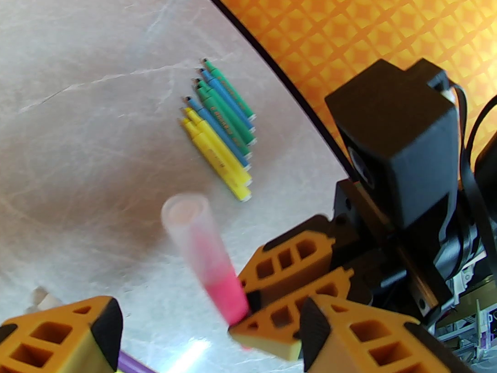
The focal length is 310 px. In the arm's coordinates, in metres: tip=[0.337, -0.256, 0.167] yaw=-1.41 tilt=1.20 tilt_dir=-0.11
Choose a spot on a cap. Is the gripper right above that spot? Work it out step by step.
Cap: at (188, 225)
Spot straight below the gripper: (74, 319)
Error right in the image ≈ -0.007 m (measured parallel to the ground, though from here the point appears right of the landing spot)
Error up in the image ≈ 0.020 m
Image right, in the arm's axes = (cos(yaw), sin(yaw)) = (cos(-1.41), sin(-1.41)) = (0.160, -0.987)
Image up, in the arm's axes = (-sin(yaw), cos(yaw)) = (0.987, 0.160)
Move = error right × image right + error up × image up = -0.007 × (0.160, -0.987) + 0.020 × (0.987, 0.160) = (0.019, 0.010) m
New position = tip + move = (0.337, -0.256) + (0.019, 0.010) = (0.356, -0.246) m
Distance to move = √(0.019² + 0.010²) = 0.021 m
Lined up (within 0.02 m)? 0.021 ≥ 0.02, so no
